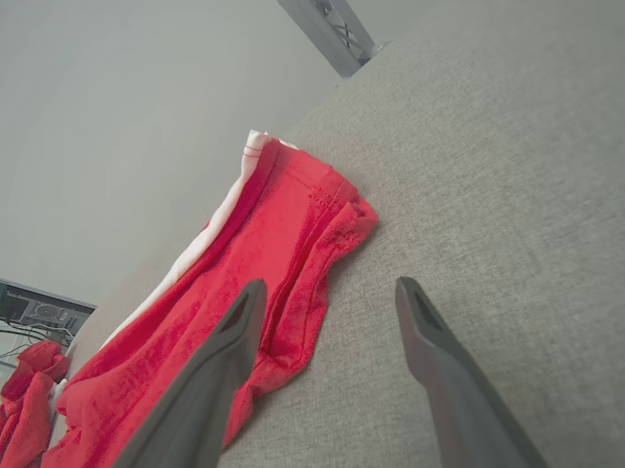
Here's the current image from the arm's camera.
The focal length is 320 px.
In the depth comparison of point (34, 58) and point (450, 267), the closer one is point (450, 267).
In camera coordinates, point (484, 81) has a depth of 147 mm.
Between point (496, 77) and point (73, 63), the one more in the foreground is point (496, 77).
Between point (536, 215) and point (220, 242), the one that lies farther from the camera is point (220, 242).
